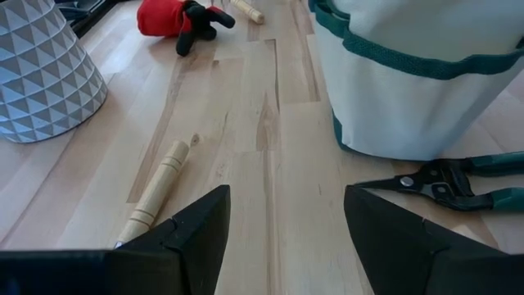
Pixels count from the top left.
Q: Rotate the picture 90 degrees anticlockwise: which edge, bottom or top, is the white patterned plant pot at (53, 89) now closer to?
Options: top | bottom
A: bottom
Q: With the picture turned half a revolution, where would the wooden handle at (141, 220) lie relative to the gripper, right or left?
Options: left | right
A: right
